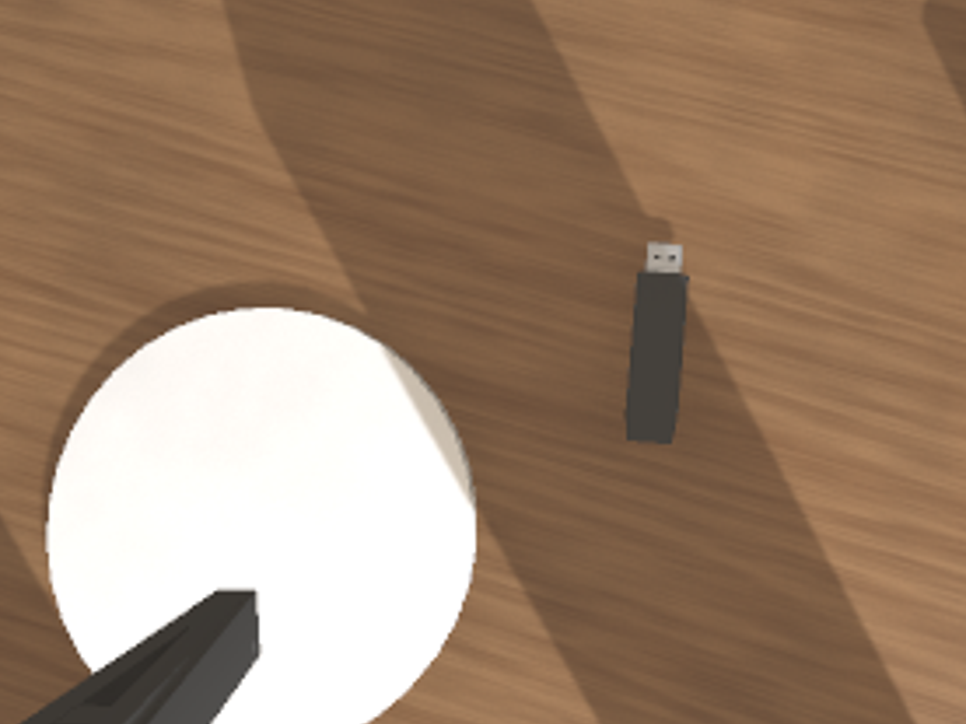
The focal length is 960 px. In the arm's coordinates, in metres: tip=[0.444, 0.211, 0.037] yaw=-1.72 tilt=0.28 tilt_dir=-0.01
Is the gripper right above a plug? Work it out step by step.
Plug: pixel (656, 348)
Spot straight below the gripper: (666, 502)
Error right in the image ≈ -0.003 m
Error up in the image ≈ 0.036 m
Image right, in the arm's axes = (cos(yaw), sin(yaw)) = (cos(-1.72), sin(-1.72)) = (-0.149, -0.989)
Image up, in the arm's axes = (-sin(yaw), cos(yaw)) = (0.989, -0.149)
Move = error right * image right + error up * image up = -0.003 * (-0.149, -0.989) + 0.036 * (0.989, -0.149) = (0.036, -0.002) m
New position = tip + move = (0.444, 0.211) + (0.036, -0.002) = (0.480, 0.209) m
Distance to move = sqrt(0.036^2 + (-0.002)^2) = 0.036 m
Lined up (within 0.02 m)? 0.036 >= 0.02, so no
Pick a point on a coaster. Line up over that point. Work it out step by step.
Coaster: pixel (274, 505)
Spot straight below the gripper: (666, 502)
Error right in the image ≈ -0.092 m
Error up in the image ≈ -0.005 m
Image right, in the arm's axes = (cos(yaw), sin(yaw)) = (cos(-1.72), sin(-1.72)) = (-0.149, -0.989)
Image up, in the arm's axes = (-sin(yaw), cos(yaw)) = (0.989, -0.149)
Move = error right * image right + error up * image up = -0.092 * (-0.149, -0.989) + (-0.005) * (0.989, -0.149) = (0.009, 0.092) m
New position = tip + move = (0.444, 0.211) + (0.009, 0.092) = (0.453, 0.303) m
Distance to move = sqrt(0.009^2 + 0.092^2) = 0.092 m
Lined up to begin with (within 0.02 m)? 0.092 >= 0.02, so no
